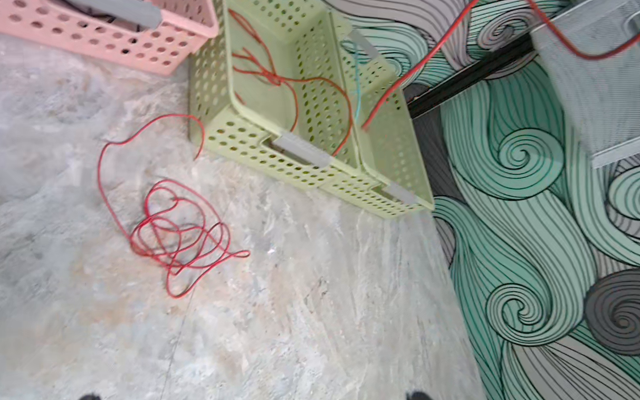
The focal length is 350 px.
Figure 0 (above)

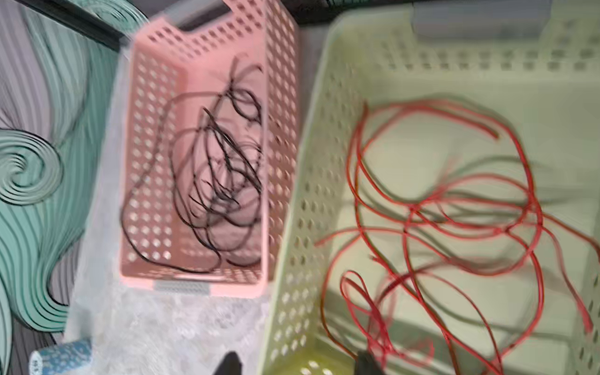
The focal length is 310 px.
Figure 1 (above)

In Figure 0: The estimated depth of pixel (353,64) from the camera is 709 mm.
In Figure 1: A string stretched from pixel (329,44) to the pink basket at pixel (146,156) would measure 272 mm.
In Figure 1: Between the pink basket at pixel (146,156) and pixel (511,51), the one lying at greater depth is the pink basket at pixel (146,156).
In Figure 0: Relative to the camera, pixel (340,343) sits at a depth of 444 mm.
